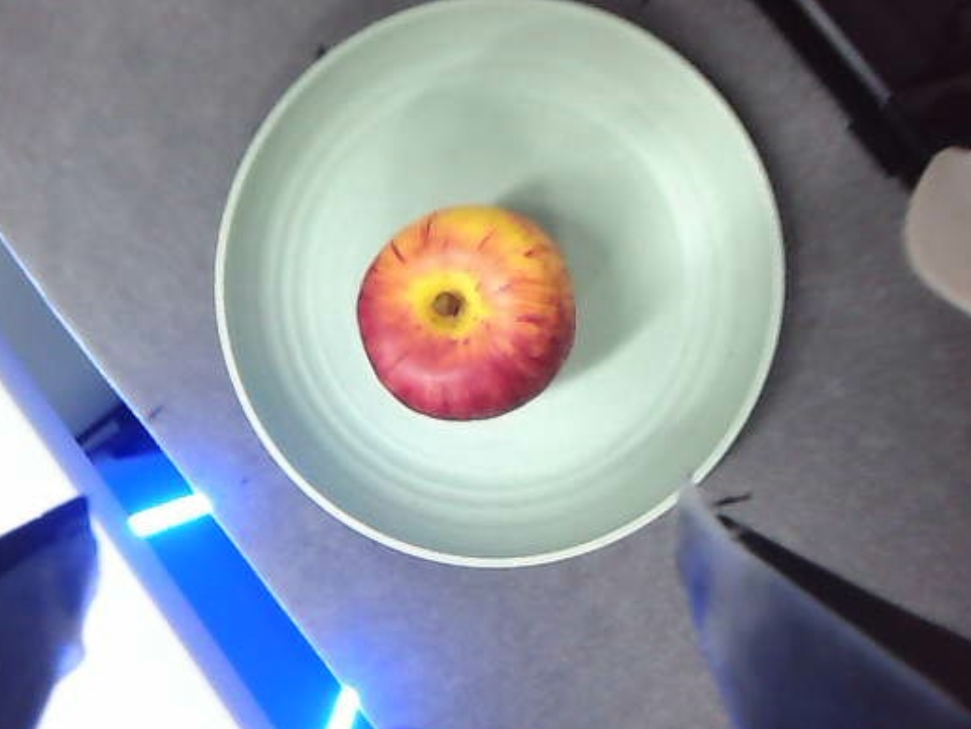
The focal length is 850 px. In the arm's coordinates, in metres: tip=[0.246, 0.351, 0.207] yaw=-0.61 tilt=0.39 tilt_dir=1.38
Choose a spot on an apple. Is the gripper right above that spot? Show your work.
Apple: pixel (467, 298)
Where the gripper would land: (474, 420)
Error right in the picture ≈ 0.002 m
Error up in the picture ≈ 0.043 m
Picture right, in the arm's axes = (cos(yaw), sin(yaw)) = (cos(-0.61), sin(-0.61)) = (0.820, -0.573)
Picture up, in the arm's axes = (-sin(yaw), cos(yaw)) = (0.573, 0.820)
Move = error right × picture right + error up × picture up = 0.002 × (0.820, -0.573) + 0.043 × (0.573, 0.820) = (0.026, 0.034) m
New position = tip + move = (0.246, 0.351) + (0.026, 0.034) = (0.272, 0.385) m
Length of the move = √(0.026² + 0.034²) = 0.043 m
Lined up (within 0.02 m)? 0.043 ≥ 0.02, so no
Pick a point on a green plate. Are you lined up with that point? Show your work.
Green plate: pixel (531, 104)
Where the gripper would land: (474, 420)
Error right in the picture ≈ 0.020 m
Error up in the picture ≈ 0.115 m
Picture right, in the arm's axes = (cos(yaw), sin(yaw)) = (cos(-0.61), sin(-0.61)) = (0.820, -0.573)
Picture up, in the arm's axes = (-sin(yaw), cos(yaw)) = (0.573, 0.820)
Move = error right × picture right + error up × picture up = 0.020 × (0.820, -0.573) + 0.115 × (0.573, 0.820) = (0.082, 0.083) m
New position = tip + move = (0.246, 0.351) + (0.082, 0.083) = (0.328, 0.434) m
Length of the move = √(0.082² + 0.083²) = 0.117 m
Lined up (within 0.02 m)? 0.117 ≥ 0.02, so no
